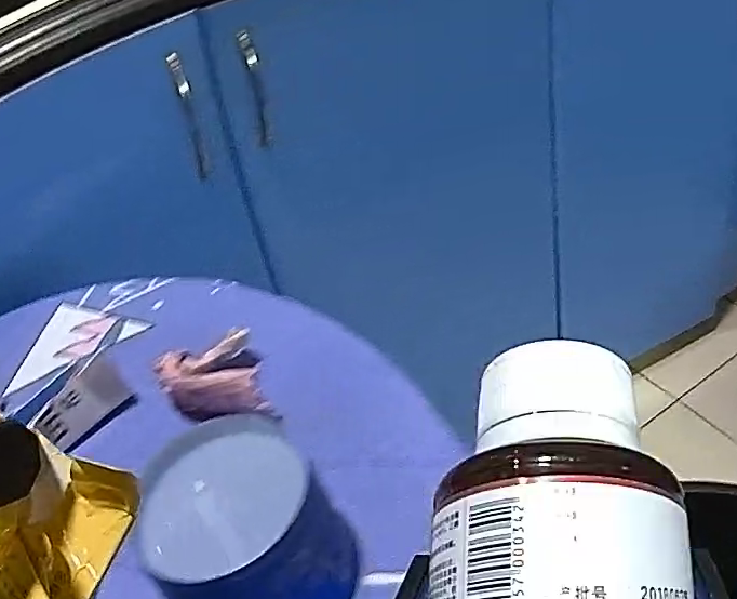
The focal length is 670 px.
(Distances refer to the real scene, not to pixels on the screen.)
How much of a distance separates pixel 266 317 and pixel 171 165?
0.240 m

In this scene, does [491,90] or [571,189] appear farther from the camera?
[571,189]

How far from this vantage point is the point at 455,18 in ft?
2.028

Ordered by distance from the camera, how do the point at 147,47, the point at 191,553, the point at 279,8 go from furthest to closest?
the point at 279,8
the point at 147,47
the point at 191,553

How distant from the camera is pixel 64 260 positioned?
1.748ft

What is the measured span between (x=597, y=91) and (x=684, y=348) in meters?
0.569

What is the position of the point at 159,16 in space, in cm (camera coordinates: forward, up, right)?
(49.0, 22.8, -18.2)

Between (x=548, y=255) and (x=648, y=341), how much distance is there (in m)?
0.338

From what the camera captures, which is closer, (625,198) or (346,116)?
(346,116)

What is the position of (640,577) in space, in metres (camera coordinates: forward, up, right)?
(0.080, -0.038, 0.036)

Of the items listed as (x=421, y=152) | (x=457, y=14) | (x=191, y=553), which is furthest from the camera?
(x=421, y=152)

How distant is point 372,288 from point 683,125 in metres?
0.500

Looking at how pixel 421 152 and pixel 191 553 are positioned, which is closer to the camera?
pixel 191 553

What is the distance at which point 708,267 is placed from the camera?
1.031 m

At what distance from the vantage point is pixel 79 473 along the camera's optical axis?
147 millimetres

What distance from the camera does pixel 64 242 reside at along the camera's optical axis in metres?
0.527

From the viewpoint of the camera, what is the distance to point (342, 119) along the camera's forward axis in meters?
0.614

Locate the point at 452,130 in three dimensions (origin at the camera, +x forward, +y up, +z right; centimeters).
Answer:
(68.1, 17.8, 8.1)

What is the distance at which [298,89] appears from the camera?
0.579m

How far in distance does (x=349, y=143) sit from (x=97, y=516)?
20.68 inches

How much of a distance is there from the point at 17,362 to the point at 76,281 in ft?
0.492

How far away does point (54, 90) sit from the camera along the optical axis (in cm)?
46.8

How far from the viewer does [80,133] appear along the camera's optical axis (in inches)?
19.50
